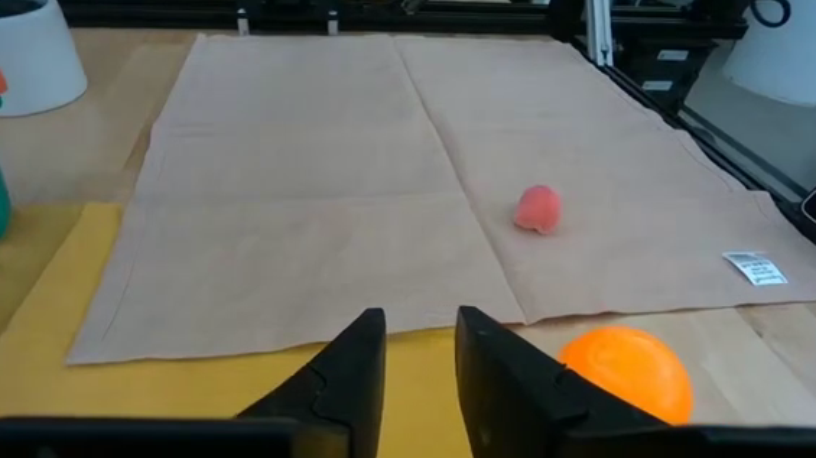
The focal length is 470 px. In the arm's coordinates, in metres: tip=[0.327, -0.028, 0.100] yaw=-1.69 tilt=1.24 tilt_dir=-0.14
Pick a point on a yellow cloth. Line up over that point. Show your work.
Yellow cloth: at (26, 386)
Going straight down, the gripper lands: below the image
Gap right in the image ≈ -0.161 m
Gap up in the image ≈ 0.045 m
Image right, in the arm's axes = (cos(yaw), sin(yaw)) = (cos(-1.69), sin(-1.69)) = (-0.119, -0.993)
Image up, in the arm's axes = (-sin(yaw), cos(yaw)) = (0.993, -0.119)
Move = gap right · image right + gap up · image up = -0.161 · (-0.119, -0.993) + 0.045 · (0.993, -0.119) = (0.064, 0.155) m
Goal = tip + move = (0.327, -0.028) + (0.064, 0.155) = (0.391, 0.127) m
Distance to move = √(0.064² + 0.155²) = 0.168 m
Lined up before moving (within 0.02 m)? 0.168 ≥ 0.02, so no
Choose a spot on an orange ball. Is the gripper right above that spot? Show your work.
Orange ball: at (624, 360)
Going straight down, the gripper lands: below the image
Gap right in the image ≈ 0.091 m
Gap up in the image ≈ 0.043 m
Image right, in the arm's axes = (cos(yaw), sin(yaw)) = (cos(-1.69), sin(-1.69)) = (-0.119, -0.993)
Image up, in the arm's axes = (-sin(yaw), cos(yaw)) = (0.993, -0.119)
Move = gap right · image right + gap up · image up = 0.091 · (-0.119, -0.993) + 0.043 · (0.993, -0.119) = (0.032, -0.095) m
Goal = tip + move = (0.327, -0.028) + (0.032, -0.095) = (0.359, -0.123) m
Distance to move = √(0.032² + (-0.095)²) = 0.100 m
Lined up (within 0.02 m)? 0.100 ≥ 0.02, so no
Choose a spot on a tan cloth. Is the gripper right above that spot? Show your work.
Tan cloth: at (315, 213)
Going straight down, the gripper lands: below the image
Gap right in the image ≈ -0.048 m
Gap up in the image ≈ 0.182 m
Image right, in the arm's axes = (cos(yaw), sin(yaw)) = (cos(-1.69), sin(-1.69)) = (-0.119, -0.993)
Image up, in the arm's axes = (-sin(yaw), cos(yaw)) = (0.993, -0.119)
Move = gap right · image right + gap up · image up = -0.048 · (-0.119, -0.993) + 0.182 · (0.993, -0.119) = (0.186, 0.026) m
Goal = tip + move = (0.327, -0.028) + (0.186, 0.026) = (0.513, -0.002) m
Distance to move = √(0.186² + 0.026²) = 0.188 m
Lined up (within 0.02 m)? 0.188 ≥ 0.02, so no
